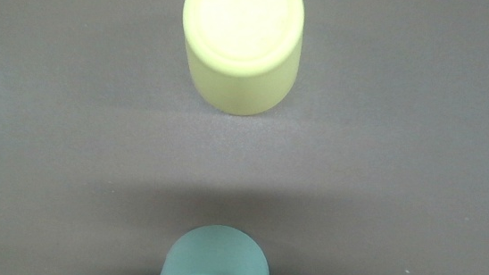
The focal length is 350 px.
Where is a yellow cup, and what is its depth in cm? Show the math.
Pixel: (243, 14)
Edge pixels: (186, 37), (302, 37)
Size in pixels = 302 − 186 = 116 px
True size ≈ 5.4 cm
Depth = focal length × true size ÷ size in pixels = 350 × 5.4 ÷ 116 = 16.3 cm
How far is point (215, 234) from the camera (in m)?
0.23
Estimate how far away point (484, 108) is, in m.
0.23
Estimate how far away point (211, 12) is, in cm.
15.8
